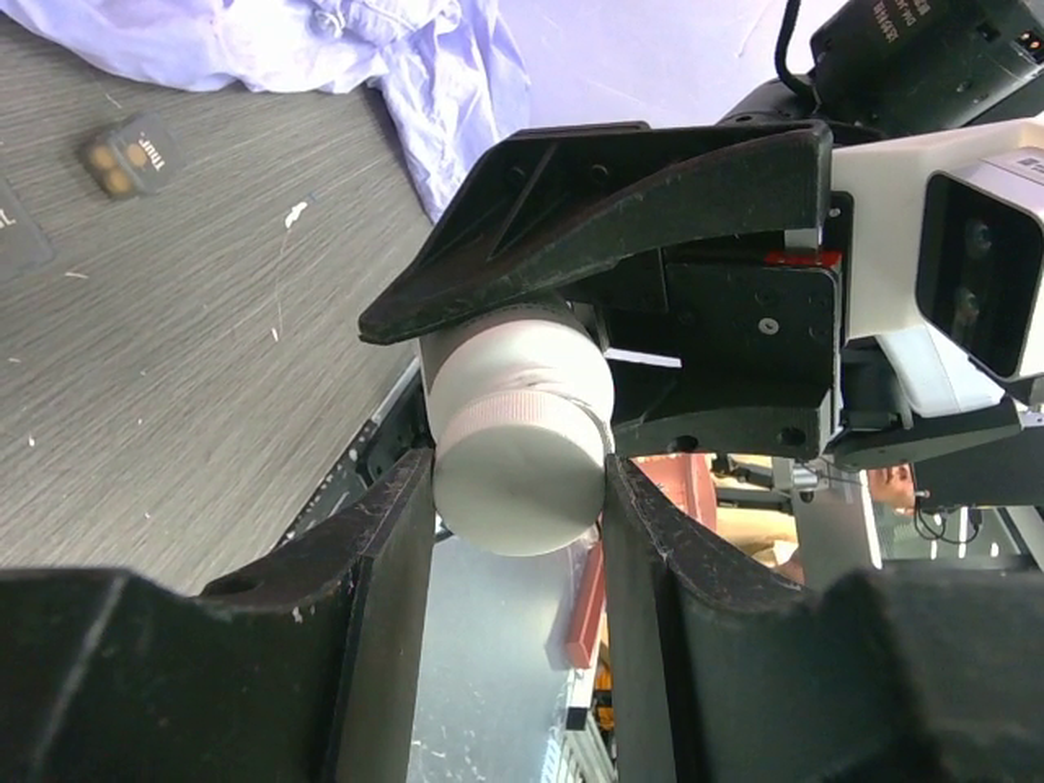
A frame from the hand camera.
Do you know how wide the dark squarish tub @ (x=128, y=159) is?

3.9 centimeters

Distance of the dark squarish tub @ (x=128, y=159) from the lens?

29.0 centimeters

